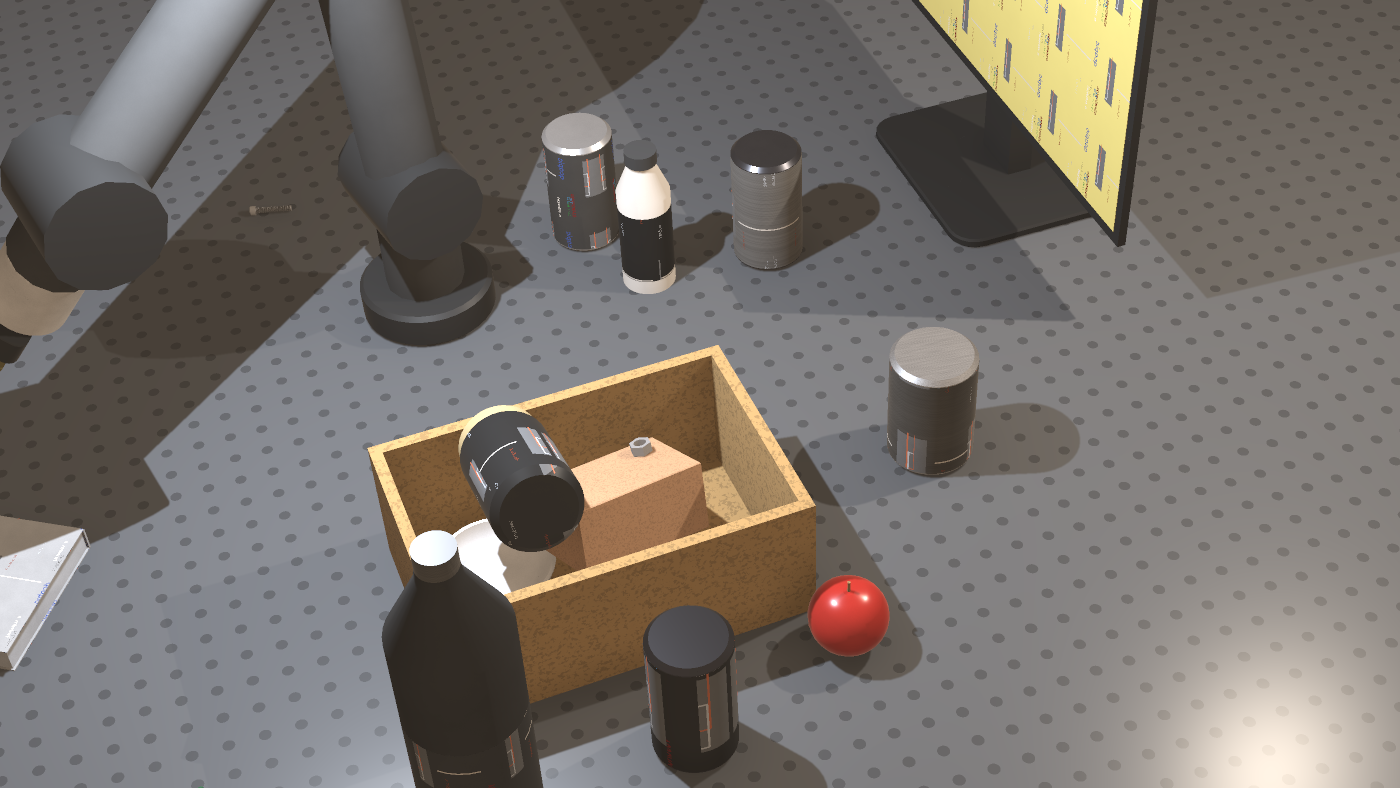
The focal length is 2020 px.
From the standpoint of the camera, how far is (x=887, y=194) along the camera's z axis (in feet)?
6.568

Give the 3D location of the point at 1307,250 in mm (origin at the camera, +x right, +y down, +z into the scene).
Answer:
(576, -136, 1913)

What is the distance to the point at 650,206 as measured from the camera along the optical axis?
1.836 metres

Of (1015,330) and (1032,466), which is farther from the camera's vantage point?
(1015,330)

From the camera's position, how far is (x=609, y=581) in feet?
4.925

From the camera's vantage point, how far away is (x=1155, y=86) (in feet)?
6.943

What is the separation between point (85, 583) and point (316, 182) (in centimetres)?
55.0

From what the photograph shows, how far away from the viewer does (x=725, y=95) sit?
2.137 metres

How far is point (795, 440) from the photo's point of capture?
1.756 meters

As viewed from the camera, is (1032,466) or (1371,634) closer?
(1371,634)

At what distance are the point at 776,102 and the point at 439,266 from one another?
0.467 meters

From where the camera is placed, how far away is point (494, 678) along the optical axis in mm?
1298

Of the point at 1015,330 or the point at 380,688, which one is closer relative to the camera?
the point at 380,688

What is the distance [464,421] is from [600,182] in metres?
0.375

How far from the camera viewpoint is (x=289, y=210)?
2.018m

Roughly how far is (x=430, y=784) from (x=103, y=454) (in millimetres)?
576

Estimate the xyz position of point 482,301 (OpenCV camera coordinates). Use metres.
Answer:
(-0.201, -0.086, 1.868)
